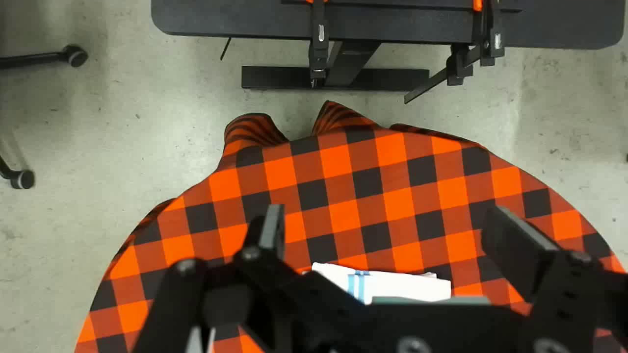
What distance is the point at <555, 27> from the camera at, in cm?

around 47.0 cm

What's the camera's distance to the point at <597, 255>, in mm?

around 541 mm

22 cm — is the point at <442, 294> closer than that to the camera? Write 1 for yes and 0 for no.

0

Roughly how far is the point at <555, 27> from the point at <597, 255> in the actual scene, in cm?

around 34.0 cm

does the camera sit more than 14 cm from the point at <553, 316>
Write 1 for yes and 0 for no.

0

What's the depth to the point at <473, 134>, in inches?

around 52.0 in

